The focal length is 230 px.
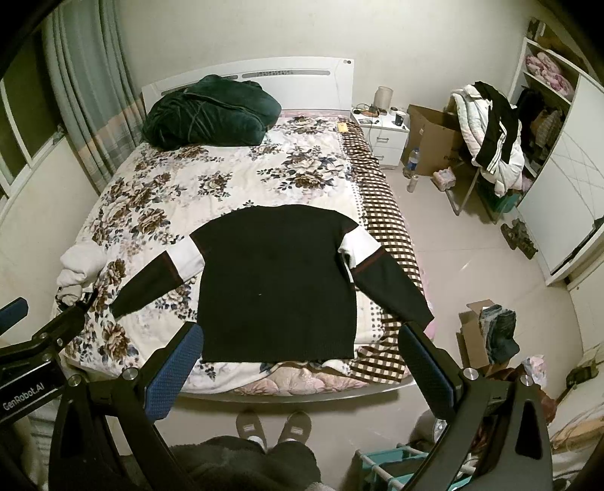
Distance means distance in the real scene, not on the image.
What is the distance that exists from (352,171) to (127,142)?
175.3 centimetres

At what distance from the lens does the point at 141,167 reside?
115.2 centimetres

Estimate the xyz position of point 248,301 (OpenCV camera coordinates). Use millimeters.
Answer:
(-163, 141, 718)

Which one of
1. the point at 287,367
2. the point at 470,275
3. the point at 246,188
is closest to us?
the point at 287,367

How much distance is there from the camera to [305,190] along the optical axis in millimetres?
980

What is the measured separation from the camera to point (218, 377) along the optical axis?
0.617m

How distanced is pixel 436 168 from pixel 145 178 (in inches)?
88.74

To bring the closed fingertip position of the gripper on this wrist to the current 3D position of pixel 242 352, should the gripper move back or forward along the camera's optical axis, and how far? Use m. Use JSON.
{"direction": "forward", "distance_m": 0.515}

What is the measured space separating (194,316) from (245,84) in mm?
1527

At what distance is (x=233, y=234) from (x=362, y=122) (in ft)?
4.386

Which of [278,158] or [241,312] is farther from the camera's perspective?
[278,158]

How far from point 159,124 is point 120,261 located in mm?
939

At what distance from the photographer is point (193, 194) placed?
99.0cm

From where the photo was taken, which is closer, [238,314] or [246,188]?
[238,314]

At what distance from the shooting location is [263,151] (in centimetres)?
116.1

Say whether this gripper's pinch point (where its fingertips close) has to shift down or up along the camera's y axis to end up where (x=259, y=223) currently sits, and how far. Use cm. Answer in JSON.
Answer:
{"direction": "up", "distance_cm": 15.9}

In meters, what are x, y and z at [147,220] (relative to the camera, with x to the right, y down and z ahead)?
(-0.706, -0.165, 0.911)

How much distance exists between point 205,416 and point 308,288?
851 mm

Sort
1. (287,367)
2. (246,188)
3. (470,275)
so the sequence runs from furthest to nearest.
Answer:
(470,275)
(246,188)
(287,367)

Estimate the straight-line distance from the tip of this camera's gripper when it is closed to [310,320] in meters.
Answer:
0.580

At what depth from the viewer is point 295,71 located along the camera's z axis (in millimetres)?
1360

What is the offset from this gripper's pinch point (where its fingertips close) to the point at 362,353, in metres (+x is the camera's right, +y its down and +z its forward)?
(0.190, 0.257, 0.521)

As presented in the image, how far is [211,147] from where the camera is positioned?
3.972 feet

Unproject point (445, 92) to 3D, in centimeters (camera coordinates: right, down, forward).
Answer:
(130.2, -146.2, 139.3)

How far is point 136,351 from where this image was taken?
0.623 metres

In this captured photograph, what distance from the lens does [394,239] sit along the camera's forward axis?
850 mm

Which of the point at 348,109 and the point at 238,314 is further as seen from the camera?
the point at 348,109
